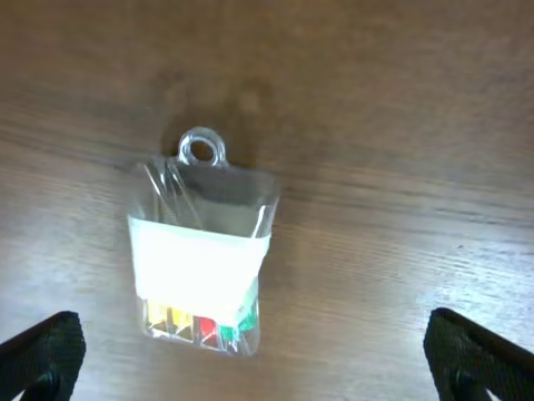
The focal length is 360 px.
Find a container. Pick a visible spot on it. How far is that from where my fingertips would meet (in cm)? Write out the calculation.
Where the fingertips would meet: at (253, 329), depth ≈ 9.5 cm
Container: at (203, 204), depth ≈ 18.4 cm
Forward = object depth - fingertip depth = 18.4 - 9.5 = 8.9 cm
Right of the fingertips ≈ -2.7 cm
Down from the fingertips ≈ -3.2 cm
Distance = √(forward² + right² + down²) = √(8.9² + (-2.7)² + (-3.2)²) = 9.8 cm
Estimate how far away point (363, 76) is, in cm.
16.0
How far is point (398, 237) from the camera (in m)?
0.19
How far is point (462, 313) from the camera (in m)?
0.21
